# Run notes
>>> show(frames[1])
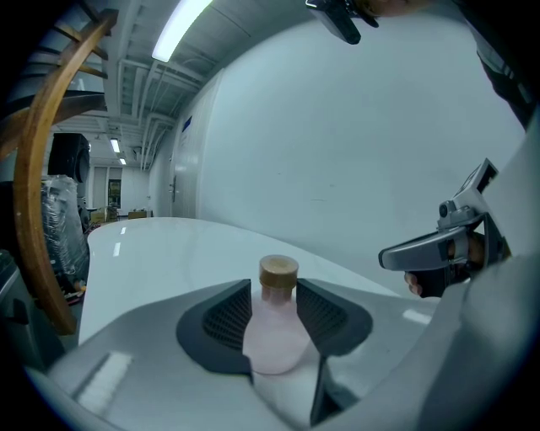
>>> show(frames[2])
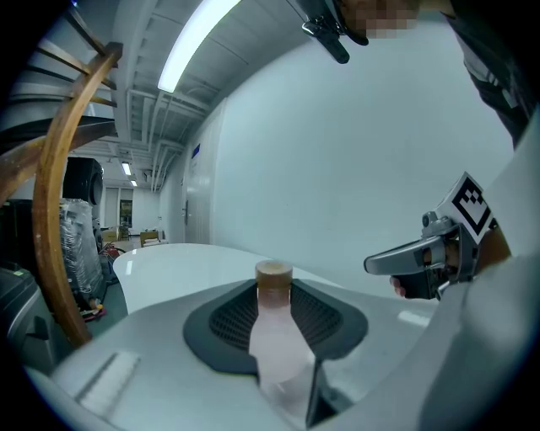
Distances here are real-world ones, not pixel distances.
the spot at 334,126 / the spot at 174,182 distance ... 290 cm
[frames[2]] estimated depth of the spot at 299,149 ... 50 cm
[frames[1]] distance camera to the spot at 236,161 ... 61 cm
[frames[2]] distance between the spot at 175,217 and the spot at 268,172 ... 228 cm
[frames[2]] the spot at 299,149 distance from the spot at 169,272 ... 69 cm
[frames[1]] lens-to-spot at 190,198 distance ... 98 cm
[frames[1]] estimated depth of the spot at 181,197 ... 116 cm
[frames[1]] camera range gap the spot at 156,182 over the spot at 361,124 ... 211 cm
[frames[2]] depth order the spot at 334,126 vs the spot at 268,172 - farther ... the spot at 268,172
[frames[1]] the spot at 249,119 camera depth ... 56 cm
